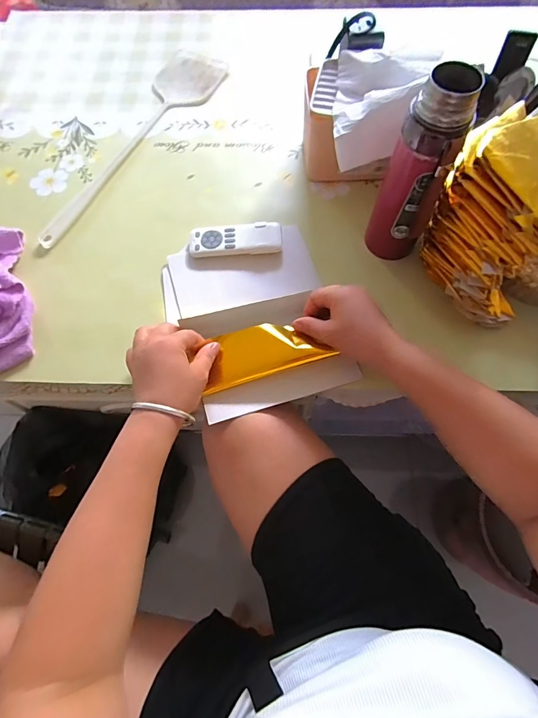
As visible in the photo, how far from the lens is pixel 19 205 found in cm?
56.1

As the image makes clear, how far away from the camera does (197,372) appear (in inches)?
15.53

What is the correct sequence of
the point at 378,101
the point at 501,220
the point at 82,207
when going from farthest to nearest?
the point at 82,207 > the point at 378,101 > the point at 501,220

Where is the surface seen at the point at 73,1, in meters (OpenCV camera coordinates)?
(-0.551, -1.006, 1.059)

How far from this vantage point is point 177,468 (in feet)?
2.720

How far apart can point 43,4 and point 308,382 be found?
1.393 metres

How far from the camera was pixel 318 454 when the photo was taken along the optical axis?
446 mm

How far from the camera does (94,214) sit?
557 mm

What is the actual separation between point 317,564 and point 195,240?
1.495 feet

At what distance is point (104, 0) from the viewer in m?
1.057

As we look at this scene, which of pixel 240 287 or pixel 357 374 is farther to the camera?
pixel 240 287

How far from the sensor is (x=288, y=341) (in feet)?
1.442

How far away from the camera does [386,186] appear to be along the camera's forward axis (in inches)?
17.31

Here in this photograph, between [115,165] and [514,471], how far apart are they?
669 millimetres

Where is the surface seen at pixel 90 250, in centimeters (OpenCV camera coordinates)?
(-25.3, -15.3, 53.3)

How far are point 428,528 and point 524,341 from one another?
530mm

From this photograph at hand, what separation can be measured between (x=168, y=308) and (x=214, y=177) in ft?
0.771

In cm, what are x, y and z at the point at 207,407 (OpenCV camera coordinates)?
(-7.2, 5.7, 43.8)

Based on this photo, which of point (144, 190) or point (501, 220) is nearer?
point (501, 220)

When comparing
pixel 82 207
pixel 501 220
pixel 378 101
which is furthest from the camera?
pixel 82 207

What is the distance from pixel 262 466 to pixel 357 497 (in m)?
0.149

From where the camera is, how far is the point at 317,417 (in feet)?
2.639

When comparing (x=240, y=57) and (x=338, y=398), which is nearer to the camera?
(x=338, y=398)
